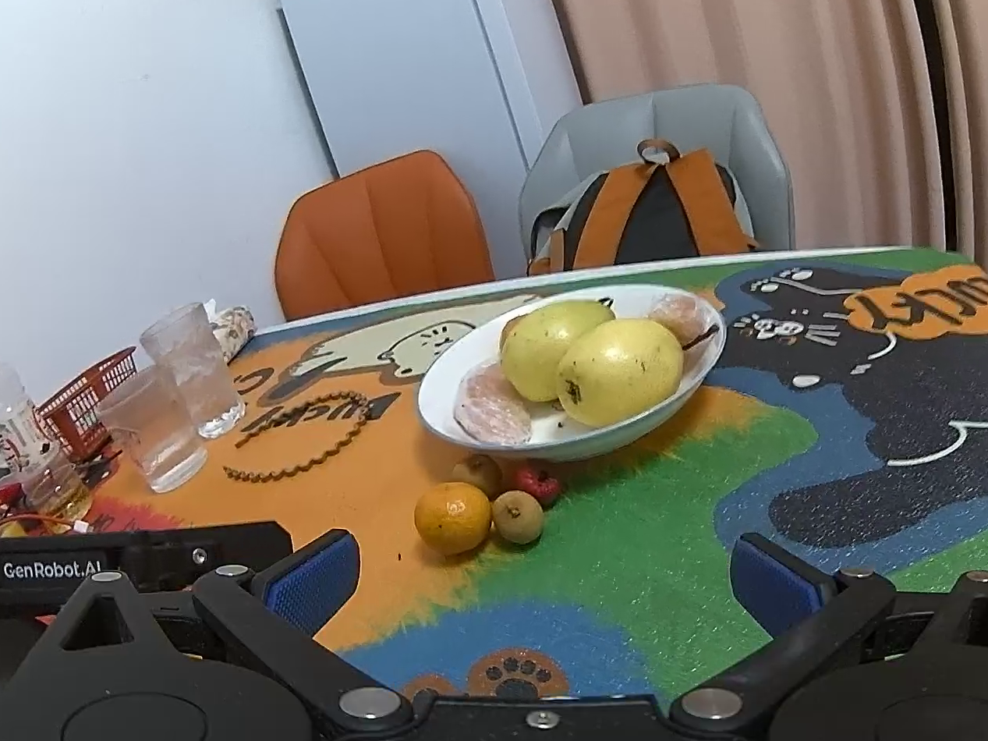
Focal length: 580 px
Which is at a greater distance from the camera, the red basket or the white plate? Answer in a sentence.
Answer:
I'd go with the red basket.
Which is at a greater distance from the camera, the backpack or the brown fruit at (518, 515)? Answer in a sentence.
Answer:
I'd go with the backpack.
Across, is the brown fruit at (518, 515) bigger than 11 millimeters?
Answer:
Yes
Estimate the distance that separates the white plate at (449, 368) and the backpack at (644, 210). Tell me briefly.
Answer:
About 521 millimeters apart.
